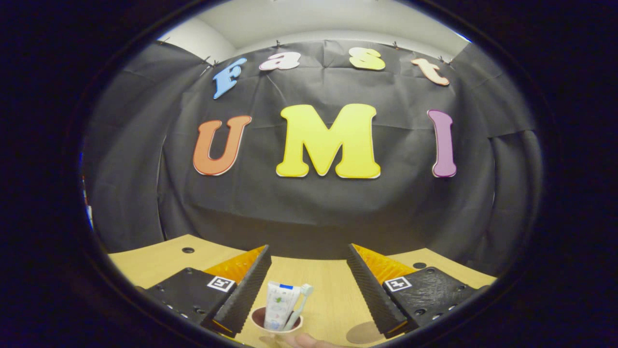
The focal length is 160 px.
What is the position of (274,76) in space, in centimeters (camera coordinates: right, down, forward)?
(-18.0, -57.3, 59.6)

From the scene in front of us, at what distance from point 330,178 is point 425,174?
346 mm

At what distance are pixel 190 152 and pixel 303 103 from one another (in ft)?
2.035

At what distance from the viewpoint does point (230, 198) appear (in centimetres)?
54.7

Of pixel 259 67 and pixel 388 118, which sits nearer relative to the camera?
pixel 388 118

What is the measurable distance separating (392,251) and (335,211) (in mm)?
311

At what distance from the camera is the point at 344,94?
1.750 ft

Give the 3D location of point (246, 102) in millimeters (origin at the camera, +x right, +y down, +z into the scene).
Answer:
(-302, -407, 608)

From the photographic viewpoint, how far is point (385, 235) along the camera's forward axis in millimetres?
477

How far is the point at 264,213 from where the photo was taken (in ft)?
1.717

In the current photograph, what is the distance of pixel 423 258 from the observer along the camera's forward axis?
423 mm

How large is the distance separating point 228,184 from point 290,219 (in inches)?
11.55

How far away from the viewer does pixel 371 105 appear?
0.508 meters

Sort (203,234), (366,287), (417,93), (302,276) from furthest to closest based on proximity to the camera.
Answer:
1. (203,234)
2. (417,93)
3. (302,276)
4. (366,287)

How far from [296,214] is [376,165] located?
325mm

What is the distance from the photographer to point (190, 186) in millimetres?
582

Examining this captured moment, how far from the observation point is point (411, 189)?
45.2 cm

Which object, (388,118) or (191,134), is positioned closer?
(388,118)

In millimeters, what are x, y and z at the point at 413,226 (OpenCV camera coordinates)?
(384, 207, 463)

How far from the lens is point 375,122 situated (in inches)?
19.37

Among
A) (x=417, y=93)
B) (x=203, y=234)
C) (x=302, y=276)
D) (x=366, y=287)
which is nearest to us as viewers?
(x=366, y=287)

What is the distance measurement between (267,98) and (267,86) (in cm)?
9.5

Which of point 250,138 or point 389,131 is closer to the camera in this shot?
point 389,131
